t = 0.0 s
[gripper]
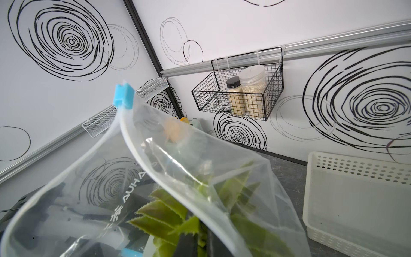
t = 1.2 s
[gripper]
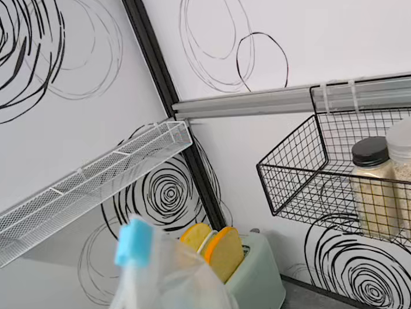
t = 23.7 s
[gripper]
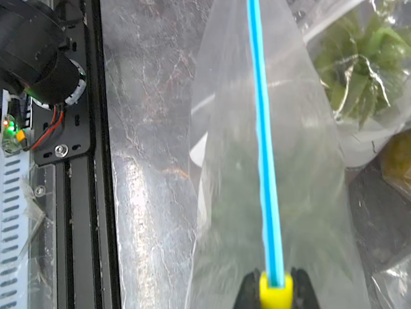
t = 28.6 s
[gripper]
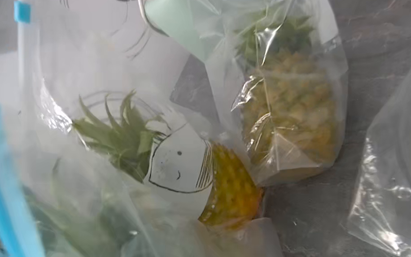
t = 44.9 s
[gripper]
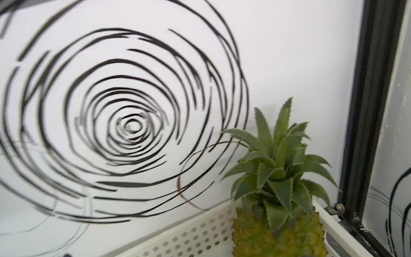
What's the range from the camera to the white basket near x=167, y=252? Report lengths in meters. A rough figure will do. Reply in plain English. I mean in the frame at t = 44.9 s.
The camera's distance to the white basket near x=167, y=252 comes out to 0.39 m.

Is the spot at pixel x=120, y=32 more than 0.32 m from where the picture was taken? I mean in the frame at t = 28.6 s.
yes

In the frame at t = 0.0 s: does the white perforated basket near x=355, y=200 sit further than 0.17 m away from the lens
yes

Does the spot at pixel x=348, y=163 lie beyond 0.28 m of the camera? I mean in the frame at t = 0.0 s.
yes

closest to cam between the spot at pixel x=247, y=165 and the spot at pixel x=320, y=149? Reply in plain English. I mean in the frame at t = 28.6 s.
Of the spot at pixel x=247, y=165 and the spot at pixel x=320, y=149, the lower depth value goes to the spot at pixel x=320, y=149.

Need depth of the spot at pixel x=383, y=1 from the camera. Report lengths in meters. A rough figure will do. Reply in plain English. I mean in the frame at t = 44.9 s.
Looking through the camera, the spot at pixel x=383, y=1 is about 0.30 m away.

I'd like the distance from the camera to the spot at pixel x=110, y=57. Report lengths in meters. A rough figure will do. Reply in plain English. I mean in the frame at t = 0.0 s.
Relative to the camera, the spot at pixel x=110, y=57 sits at a depth of 0.70 m.

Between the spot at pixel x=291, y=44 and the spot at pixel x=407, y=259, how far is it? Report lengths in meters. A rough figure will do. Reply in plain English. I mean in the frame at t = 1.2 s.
Measured in 3D, the distance from the spot at pixel x=407, y=259 to the spot at pixel x=291, y=44 is 0.40 m.

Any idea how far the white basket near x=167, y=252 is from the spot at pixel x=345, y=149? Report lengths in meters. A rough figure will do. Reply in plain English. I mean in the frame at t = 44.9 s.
The distance separating the white basket near x=167, y=252 and the spot at pixel x=345, y=149 is roughly 0.31 m.

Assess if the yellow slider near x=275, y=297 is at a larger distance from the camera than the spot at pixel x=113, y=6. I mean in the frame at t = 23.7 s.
no

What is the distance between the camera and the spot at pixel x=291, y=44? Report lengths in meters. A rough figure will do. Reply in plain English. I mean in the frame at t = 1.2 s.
In camera coordinates, the spot at pixel x=291, y=44 has a depth of 0.65 m.

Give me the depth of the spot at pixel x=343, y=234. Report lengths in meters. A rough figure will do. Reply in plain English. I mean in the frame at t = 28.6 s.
The distance between the lens and the spot at pixel x=343, y=234 is 0.27 m.

